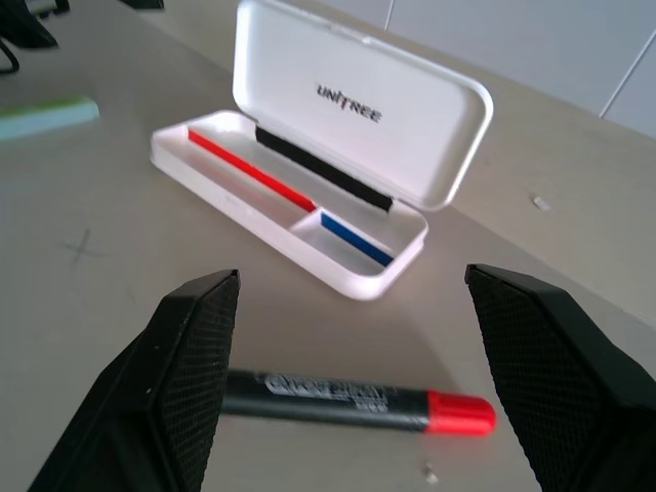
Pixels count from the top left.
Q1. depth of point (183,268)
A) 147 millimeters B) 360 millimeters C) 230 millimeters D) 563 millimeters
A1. C

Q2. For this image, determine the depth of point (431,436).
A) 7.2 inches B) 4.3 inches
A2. A

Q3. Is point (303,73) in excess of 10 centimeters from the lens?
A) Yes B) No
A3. A

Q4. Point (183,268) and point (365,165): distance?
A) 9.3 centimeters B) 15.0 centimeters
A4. B

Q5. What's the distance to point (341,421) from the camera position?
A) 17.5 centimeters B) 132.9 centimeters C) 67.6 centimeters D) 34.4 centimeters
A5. A

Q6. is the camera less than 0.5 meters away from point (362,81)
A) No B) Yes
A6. B

